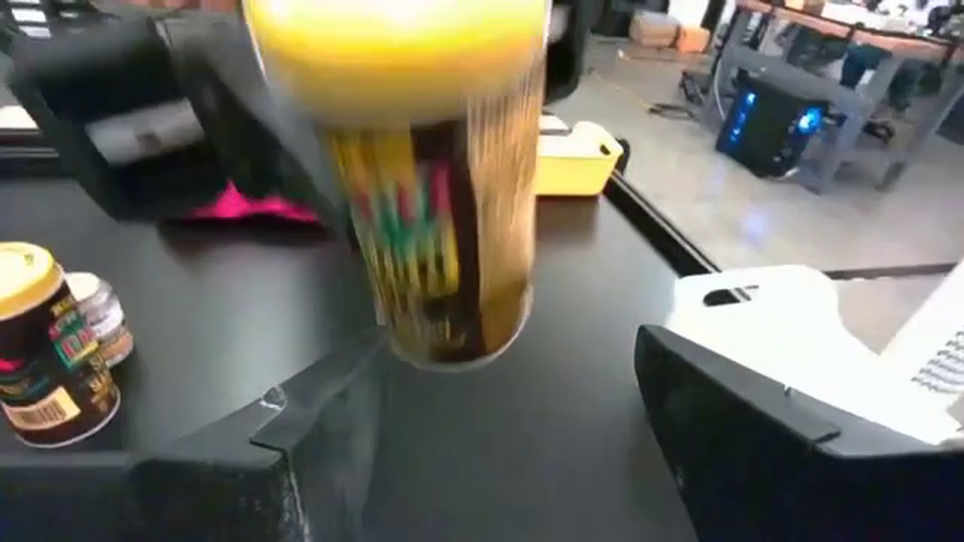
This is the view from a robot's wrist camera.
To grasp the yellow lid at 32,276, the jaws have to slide left.
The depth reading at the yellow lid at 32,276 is 9.1 inches.
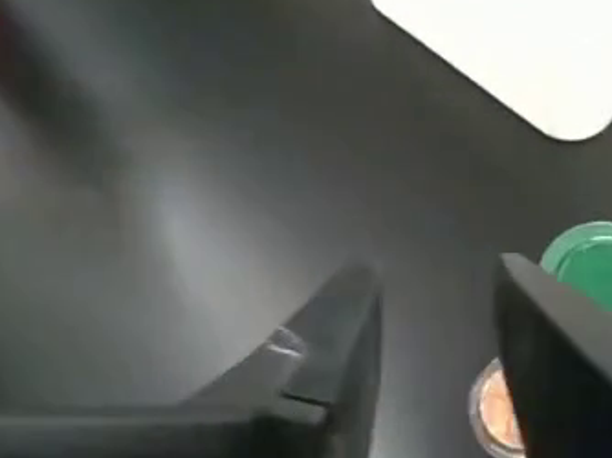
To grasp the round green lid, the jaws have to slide right.
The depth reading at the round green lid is 7.5 inches.
